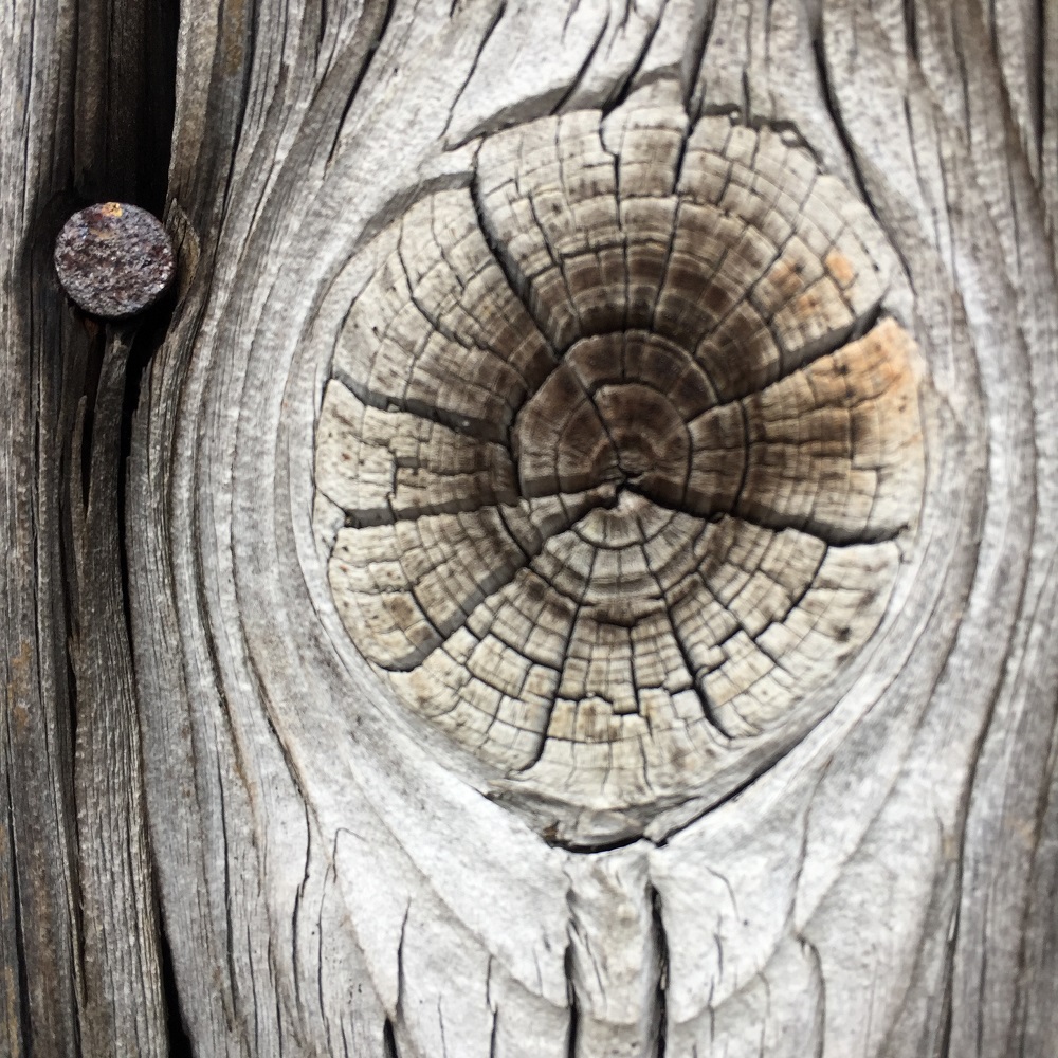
Depth reading at the wooden knot, in mm? Just the number. 104
Guess how far the nail is from the lens. Measure in mm. Just the number. 109
Between the wooden knot at column 623, row 454 and the nail at column 113, row 259, how far is it, in mm? Just the number. 45
Estimate how far pixel column 982, row 218 lies from pixel column 344, row 810 in the physical scene. Measure in mm. Just the number. 71
What is the distance between the camera and pixel column 344, row 810, in mm? Just the number. 112
In the actual world, pixel column 194, row 571 is how far from pixel column 84, row 853, in mm? Just the number. 27
